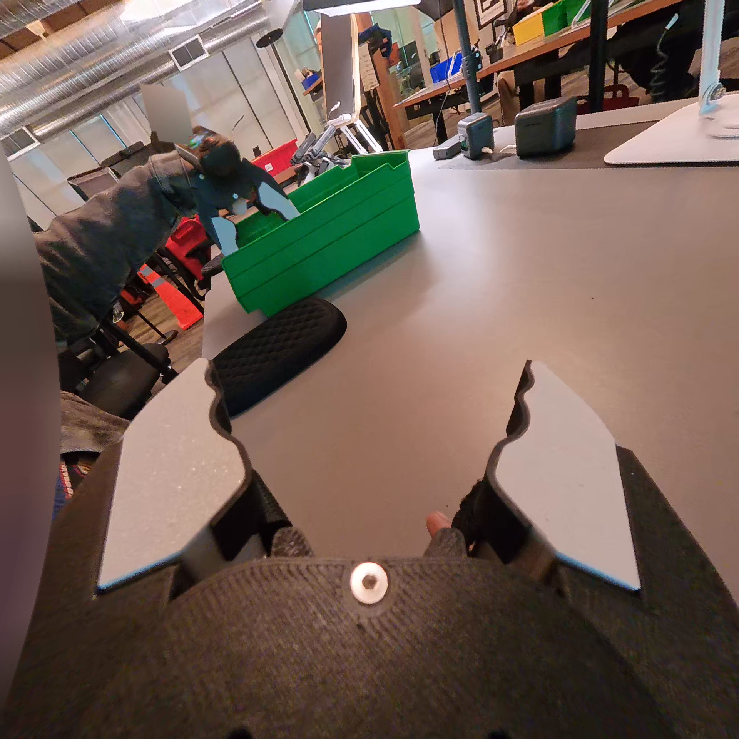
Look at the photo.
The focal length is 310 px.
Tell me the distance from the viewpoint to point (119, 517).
2.5 inches from the camera.
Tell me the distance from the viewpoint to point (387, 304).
14.0 inches from the camera.
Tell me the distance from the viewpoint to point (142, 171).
16.5 inches from the camera.
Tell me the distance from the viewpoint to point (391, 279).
15.5 inches from the camera.
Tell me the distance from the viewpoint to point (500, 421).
7.8 inches from the camera.
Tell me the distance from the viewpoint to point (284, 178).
67.8 inches from the camera.
